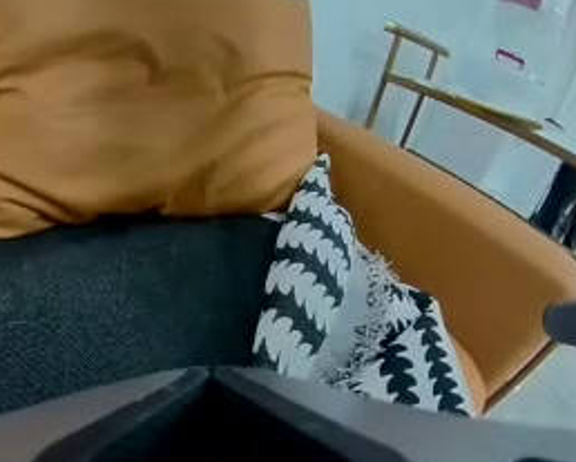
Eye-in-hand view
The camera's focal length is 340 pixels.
> Determine the distance from the spot at pixel (32, 119) to the spot at pixel (240, 1). Use centimetres. Roughly is fine. Format: JSON
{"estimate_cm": 31}
> Determine the distance from the spot at pixel (32, 436) to the spot at pixel (318, 338). Use centimetres. Roughly is fine. Format: JSON
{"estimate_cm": 29}
> Determine the distance from the spot at pixel (302, 199) to the spot at pixel (224, 21). Use centimetres. Roughly is fine. Format: JSON
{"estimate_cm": 25}
> how far away is the spot at pixel (331, 440) from the camera in this shot
Use centimetres. Roughly is fine. Format: JSON
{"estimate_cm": 7}
> Depth estimate for the spot at pixel (240, 1), please. Use centimetres. Roughly is fine. Format: JSON
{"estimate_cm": 39}
> what is distance of the spot at pixel (32, 119) to the camera
Use centimetres. Roughly is fine. Format: JSON
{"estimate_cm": 26}
